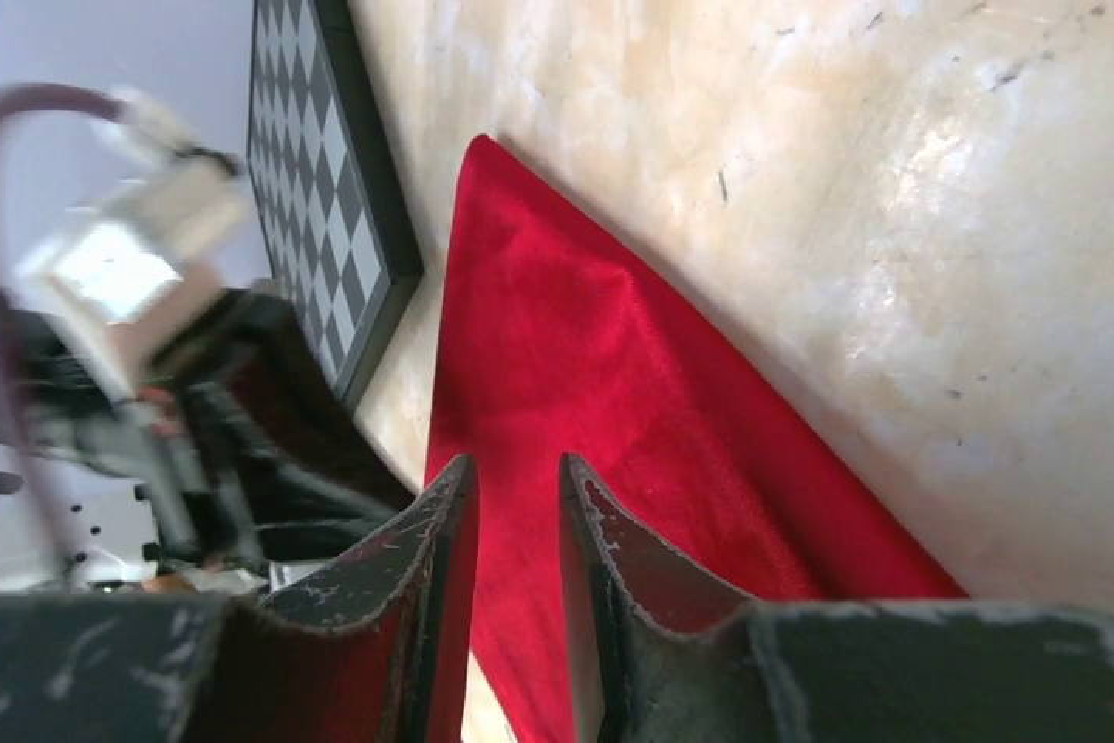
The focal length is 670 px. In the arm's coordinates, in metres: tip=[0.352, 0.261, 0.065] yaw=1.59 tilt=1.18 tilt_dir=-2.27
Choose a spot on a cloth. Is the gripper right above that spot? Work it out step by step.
Cloth: at (587, 367)
Where the gripper would land: (673, 439)
Error right in the picture ≈ -0.042 m
Error up in the picture ≈ 0.011 m
Picture right, in the arm's axes = (cos(yaw), sin(yaw)) = (cos(1.59), sin(1.59)) = (-0.019, 1.000)
Picture up, in the arm's axes = (-sin(yaw), cos(yaw)) = (-1.000, -0.019)
Move = error right × picture right + error up × picture up = -0.042 × (-0.019, 1.000) + 0.011 × (-1.000, -0.019) = (-0.010, -0.042) m
Goal = tip + move = (0.352, 0.261) + (-0.010, -0.042) = (0.342, 0.219) m
Length of the move = √((-0.010)² + (-0.042)²) = 0.043 m
Lined up (within 0.02 m)? 0.043 ≥ 0.02, so no
